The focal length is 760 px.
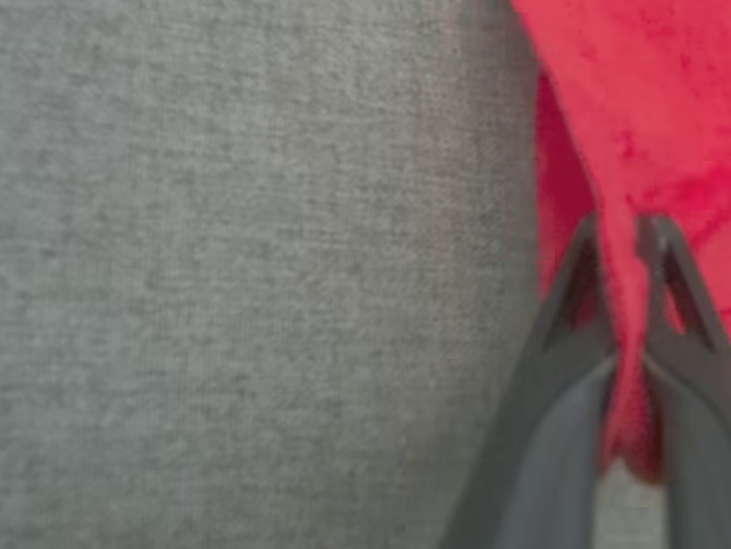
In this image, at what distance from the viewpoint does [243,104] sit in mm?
111

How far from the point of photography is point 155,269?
10.6 cm

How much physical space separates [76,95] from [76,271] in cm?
2.3

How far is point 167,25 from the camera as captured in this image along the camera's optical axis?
111mm

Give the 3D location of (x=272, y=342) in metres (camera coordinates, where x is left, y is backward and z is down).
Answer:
(0.011, -0.107, 0.009)

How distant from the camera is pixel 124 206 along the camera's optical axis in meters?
0.106

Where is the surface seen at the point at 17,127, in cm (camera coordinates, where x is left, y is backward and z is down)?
(4.1, -10.6, -1.8)

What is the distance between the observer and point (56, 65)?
0.353 feet

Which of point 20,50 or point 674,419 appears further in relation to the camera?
point 20,50

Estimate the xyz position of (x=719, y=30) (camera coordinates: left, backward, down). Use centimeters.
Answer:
(-6.7, -13.1, -4.7)

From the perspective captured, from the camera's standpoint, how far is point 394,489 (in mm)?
108

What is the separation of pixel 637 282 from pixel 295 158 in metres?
0.051

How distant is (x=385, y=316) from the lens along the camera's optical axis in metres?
0.110

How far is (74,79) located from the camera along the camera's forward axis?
0.108 metres

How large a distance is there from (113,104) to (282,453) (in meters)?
0.050

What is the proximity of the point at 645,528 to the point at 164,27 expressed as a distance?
0.100m

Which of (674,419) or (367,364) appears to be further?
(367,364)

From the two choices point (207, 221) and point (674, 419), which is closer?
point (674, 419)

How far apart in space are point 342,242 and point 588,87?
0.044m

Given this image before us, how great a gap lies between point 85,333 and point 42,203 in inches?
0.66

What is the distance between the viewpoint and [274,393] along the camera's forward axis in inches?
4.19
